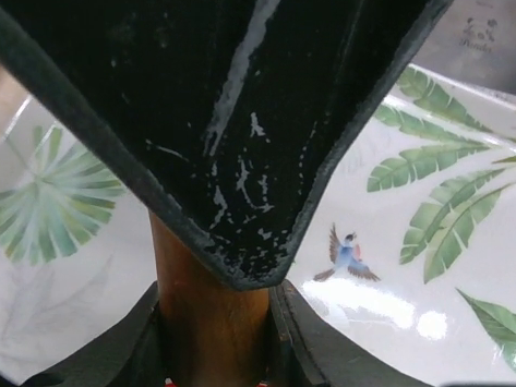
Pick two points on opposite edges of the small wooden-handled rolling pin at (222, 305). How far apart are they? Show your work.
True size ≈ 2.5 cm
Endpoints: (159, 311), (267, 302)
Size in pixels = √((267 - 159)² + (311 - 302)²) = 108 px
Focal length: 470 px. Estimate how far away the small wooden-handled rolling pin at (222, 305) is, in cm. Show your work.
Depth = focal length × true size / size in pixels = 470 × 2.5 / 108 = 10.9 cm
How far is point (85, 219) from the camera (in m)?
0.229
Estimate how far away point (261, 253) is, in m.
0.084
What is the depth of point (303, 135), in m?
0.070
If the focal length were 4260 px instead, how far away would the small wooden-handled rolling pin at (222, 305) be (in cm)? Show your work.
Depth = focal length × true size / size in pixels = 4260 × 2.5 / 108 = 98.6 cm
